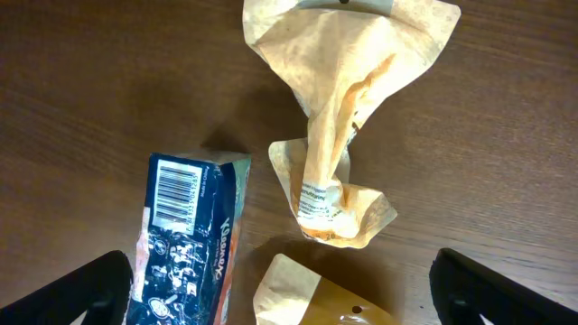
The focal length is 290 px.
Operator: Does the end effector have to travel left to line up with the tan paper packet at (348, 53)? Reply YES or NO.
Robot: NO
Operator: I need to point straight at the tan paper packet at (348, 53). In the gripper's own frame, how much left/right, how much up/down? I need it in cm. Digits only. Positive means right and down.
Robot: (3.8, -5.2)
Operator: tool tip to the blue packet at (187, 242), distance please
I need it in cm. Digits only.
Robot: 12.0
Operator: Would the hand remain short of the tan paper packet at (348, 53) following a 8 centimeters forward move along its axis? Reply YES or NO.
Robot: YES
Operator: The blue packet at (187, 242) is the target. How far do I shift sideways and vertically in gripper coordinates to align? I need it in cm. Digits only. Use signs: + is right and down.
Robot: (-6.7, 6.0)
